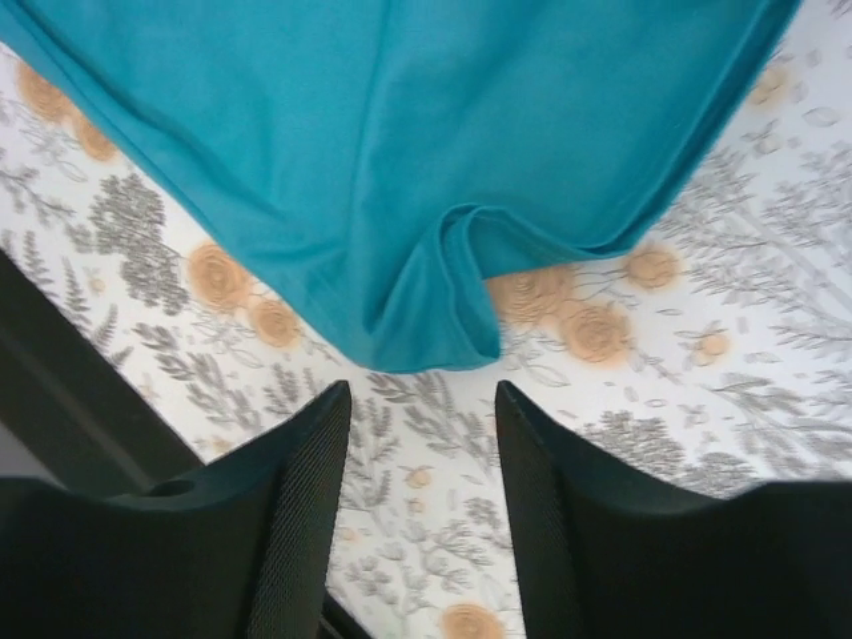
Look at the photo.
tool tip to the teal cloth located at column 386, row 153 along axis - 12.7 cm.
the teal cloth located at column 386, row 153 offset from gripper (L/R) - 1.7 cm to the left.
